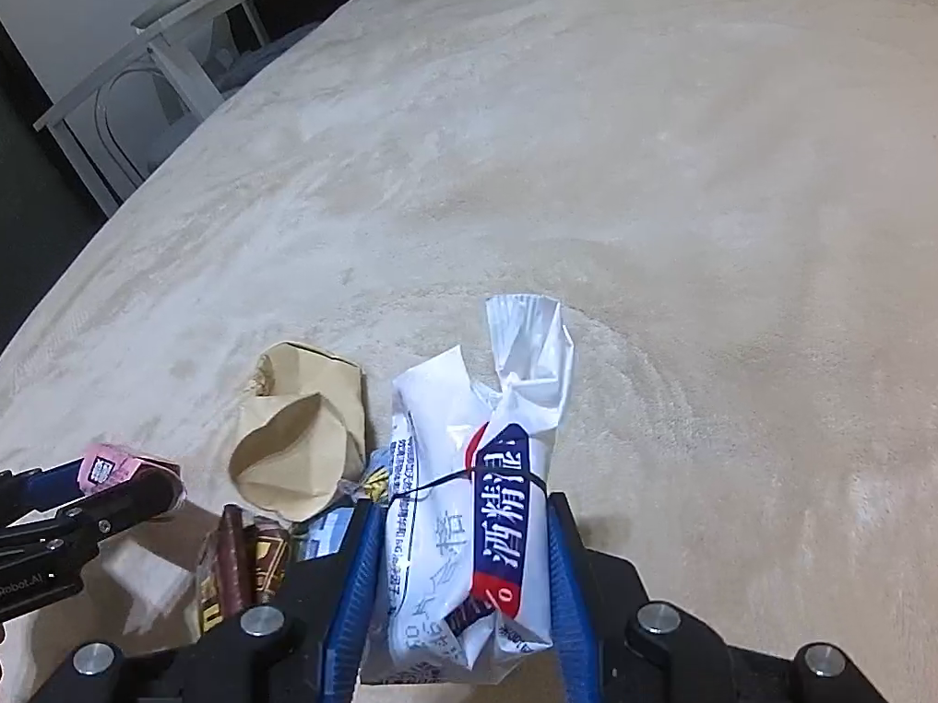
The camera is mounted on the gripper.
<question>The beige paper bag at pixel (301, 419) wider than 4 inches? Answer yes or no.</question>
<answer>No.</answer>
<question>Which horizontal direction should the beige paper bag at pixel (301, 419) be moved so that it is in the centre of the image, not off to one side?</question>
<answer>right</answer>
